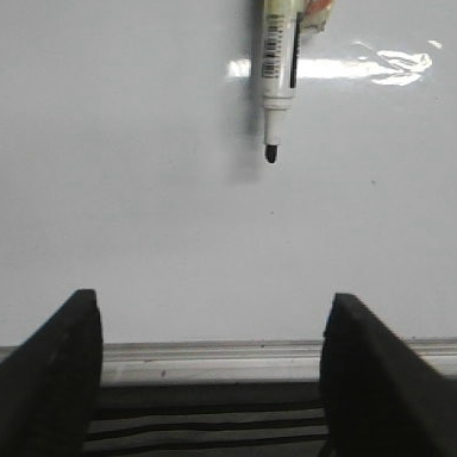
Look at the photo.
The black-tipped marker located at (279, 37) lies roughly 13.5 cm from the fingertips.
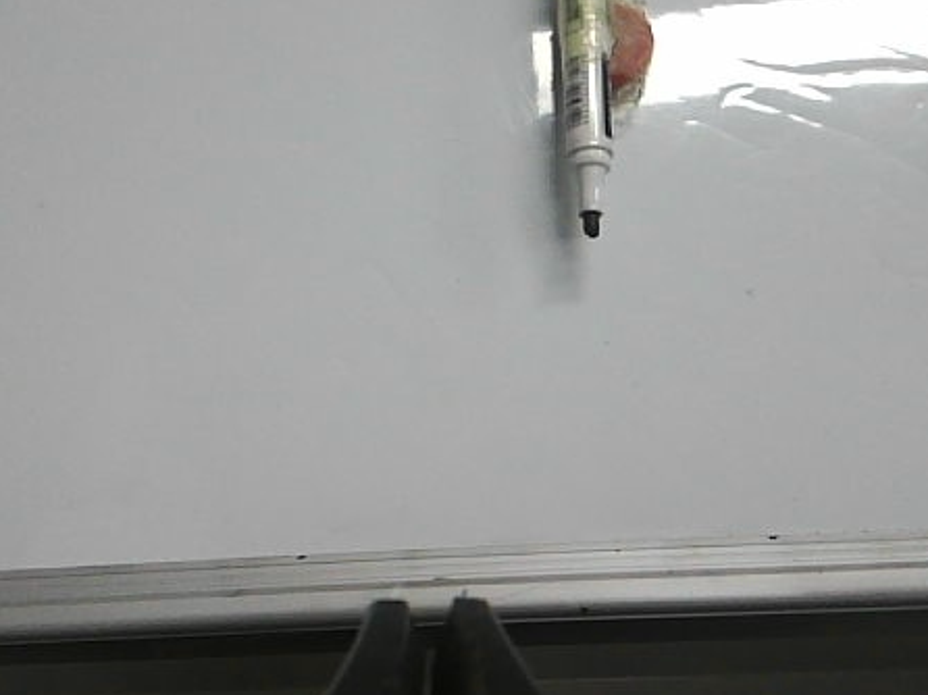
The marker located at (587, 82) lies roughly 23.6 cm from the fingertips.
